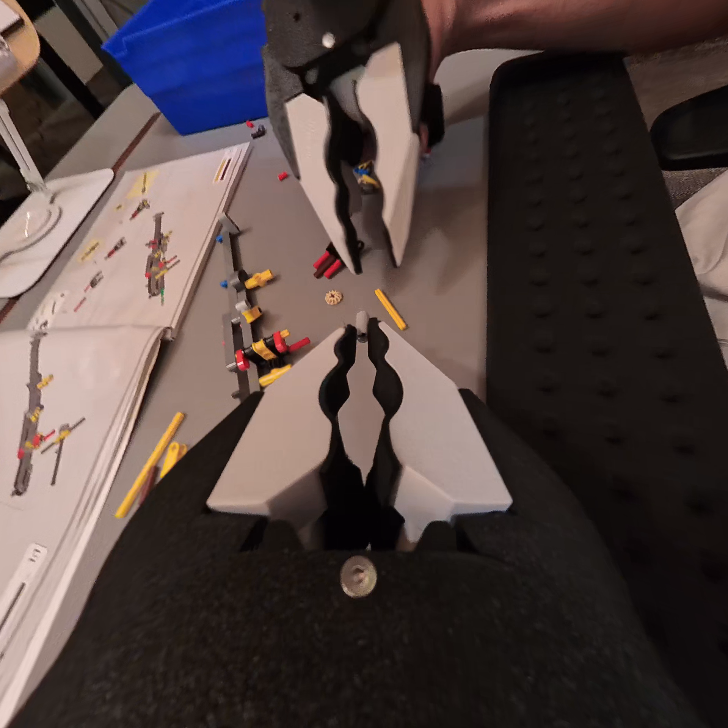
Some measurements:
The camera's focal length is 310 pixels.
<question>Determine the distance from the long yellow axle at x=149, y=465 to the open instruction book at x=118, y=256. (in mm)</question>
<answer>About 251 mm.</answer>
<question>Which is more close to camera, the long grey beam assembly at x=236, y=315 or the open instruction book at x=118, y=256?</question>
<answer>The closer one is the long grey beam assembly.</answer>
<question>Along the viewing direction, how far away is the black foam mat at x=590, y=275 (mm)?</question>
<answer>Around 167 mm.</answer>
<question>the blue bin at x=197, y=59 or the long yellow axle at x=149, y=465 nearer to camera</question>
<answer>It's the long yellow axle.</answer>
